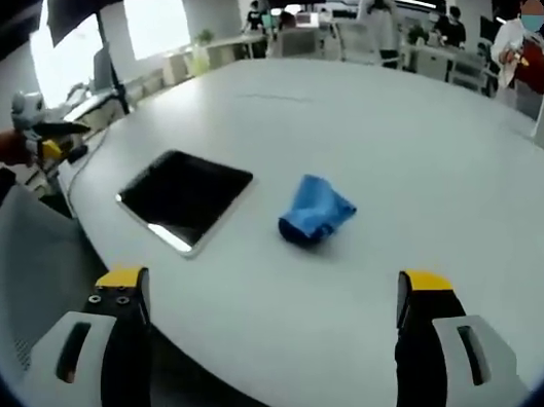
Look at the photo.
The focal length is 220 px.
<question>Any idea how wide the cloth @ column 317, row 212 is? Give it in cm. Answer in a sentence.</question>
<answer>Measured across, the cloth @ column 317, row 212 comes to 8 cm.</answer>
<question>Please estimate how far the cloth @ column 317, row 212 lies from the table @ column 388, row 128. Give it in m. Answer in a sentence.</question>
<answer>The straight-line distance between the cloth @ column 317, row 212 and the table @ column 388, row 128 is 0.32 m.</answer>
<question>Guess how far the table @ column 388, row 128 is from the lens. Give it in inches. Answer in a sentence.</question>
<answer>Measured from the camera, the table @ column 388, row 128 is 16 in away.</answer>
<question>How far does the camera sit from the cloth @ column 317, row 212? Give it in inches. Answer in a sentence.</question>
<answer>Seen from the camera, the cloth @ column 317, row 212 lies at a depth of 9 in.</answer>
